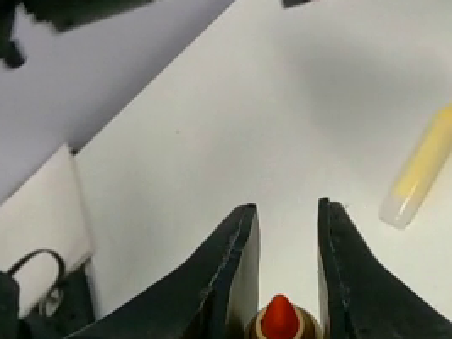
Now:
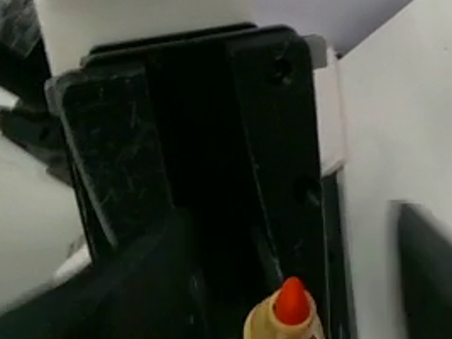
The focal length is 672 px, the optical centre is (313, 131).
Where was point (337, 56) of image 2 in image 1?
[72, 152]
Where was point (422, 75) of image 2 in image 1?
[157, 159]
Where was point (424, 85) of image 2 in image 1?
[160, 168]
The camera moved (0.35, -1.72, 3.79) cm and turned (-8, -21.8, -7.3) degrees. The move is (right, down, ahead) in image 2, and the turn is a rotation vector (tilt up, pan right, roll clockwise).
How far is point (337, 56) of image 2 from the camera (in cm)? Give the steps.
Same point in image 1: (72, 152)
Lens distortion: small
Corrected for the turn = (72, 152) rotated by (8, 21.8, 7.3) degrees = (341, 45)
Parallax in y = 45 − 56 = -11 px
Pixels from centre = 45 − 131 = -86 px
Depth = (focal length × move down − pixels from centre × move ahead) / parallax = (672 × (-1.72) − (-86) × 3.79) / (-11) = (-1155.84 − (-325.94)) / (-11) = -829.9 / (-11) = 75.4 cm
